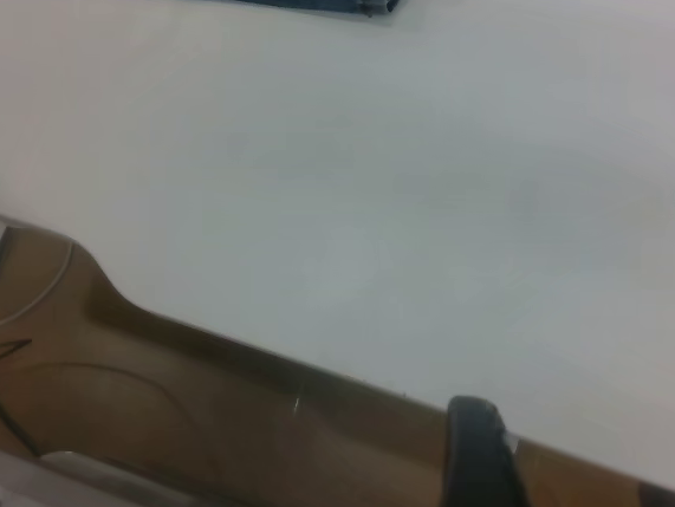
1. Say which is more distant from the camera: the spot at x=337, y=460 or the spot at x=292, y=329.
the spot at x=337, y=460
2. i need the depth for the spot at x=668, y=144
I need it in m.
0.388 meters
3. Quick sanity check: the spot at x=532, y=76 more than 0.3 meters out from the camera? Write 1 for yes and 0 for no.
1
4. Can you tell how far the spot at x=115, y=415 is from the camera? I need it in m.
1.064 meters
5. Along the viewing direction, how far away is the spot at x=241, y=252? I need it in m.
0.397 meters
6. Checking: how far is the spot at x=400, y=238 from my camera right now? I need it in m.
0.390 meters
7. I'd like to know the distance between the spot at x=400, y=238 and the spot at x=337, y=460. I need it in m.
0.678 meters
